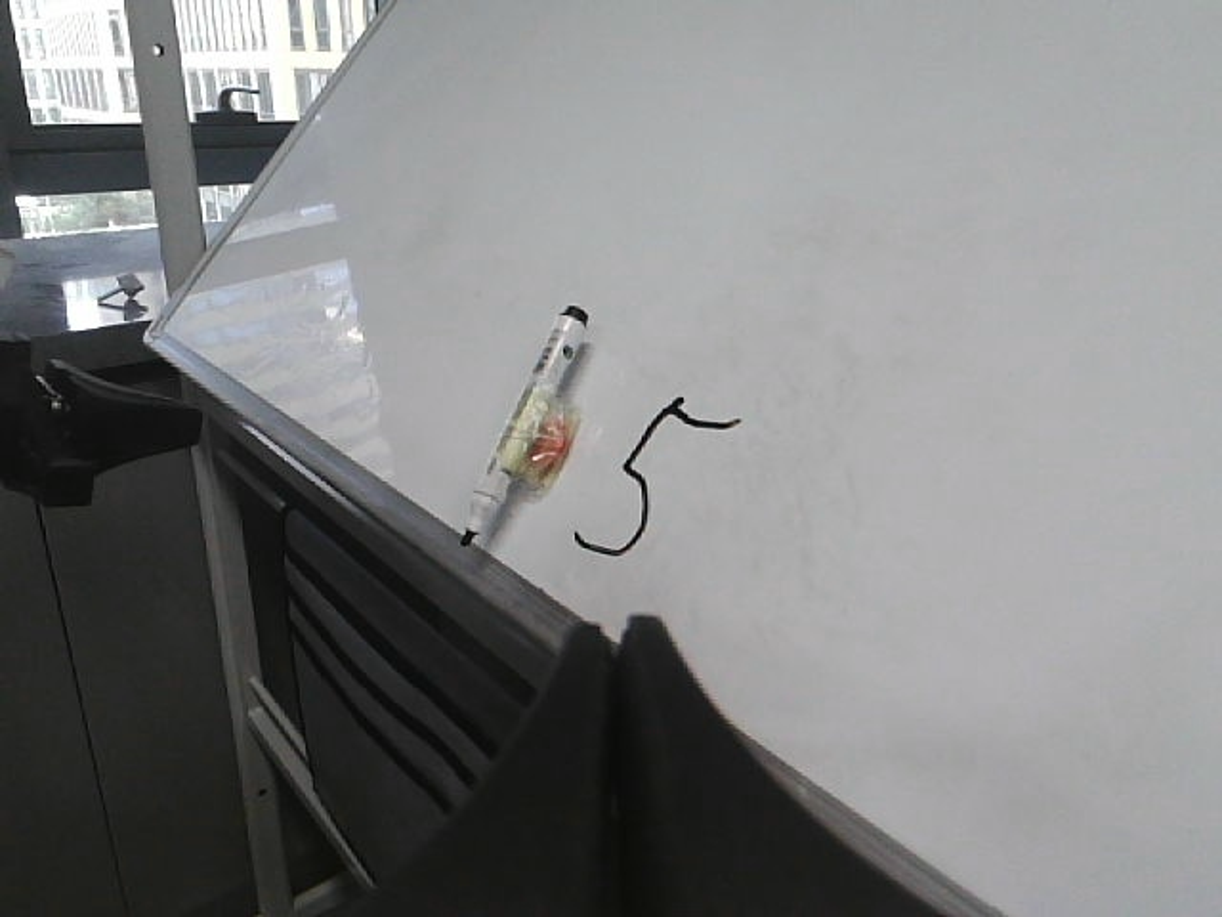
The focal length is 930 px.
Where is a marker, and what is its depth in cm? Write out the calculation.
Position in the image: (506, 463)
Edges: (466, 546), (580, 310)
Apparent size = √((580 − 466)² + (546 − 310)²) = 262 px
Real size ≈ 13.3 cm
Distance = focal length × real size ÷ apparent size = 930 × 13.3 ÷ 262 = 47.2 cm
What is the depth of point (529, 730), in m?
0.09
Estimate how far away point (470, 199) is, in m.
0.64
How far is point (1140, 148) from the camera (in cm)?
34.8
